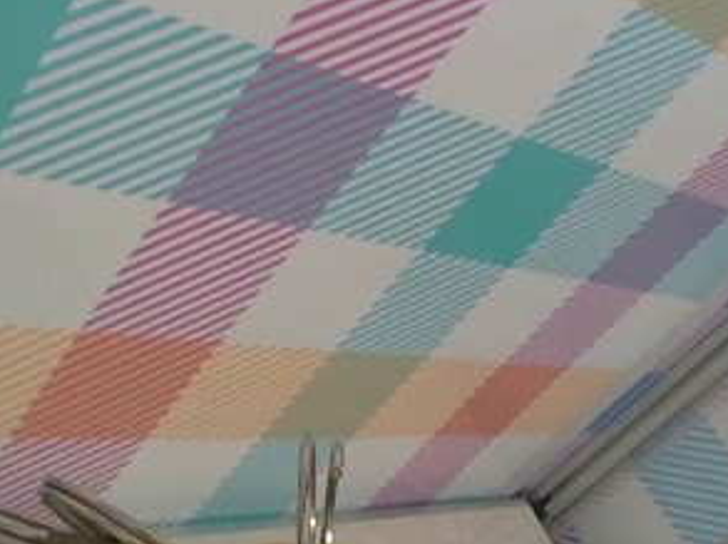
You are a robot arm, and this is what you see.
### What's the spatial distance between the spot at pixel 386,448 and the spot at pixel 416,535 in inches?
3.9

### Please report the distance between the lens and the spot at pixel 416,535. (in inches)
31.6

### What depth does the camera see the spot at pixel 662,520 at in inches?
36.3

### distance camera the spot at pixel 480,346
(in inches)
27.2

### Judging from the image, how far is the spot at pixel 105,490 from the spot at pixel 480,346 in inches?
10.7

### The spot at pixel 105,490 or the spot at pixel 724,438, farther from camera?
spot at pixel 724,438

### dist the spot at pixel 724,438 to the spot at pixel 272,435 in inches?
17.9

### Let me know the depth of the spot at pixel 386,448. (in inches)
29.4

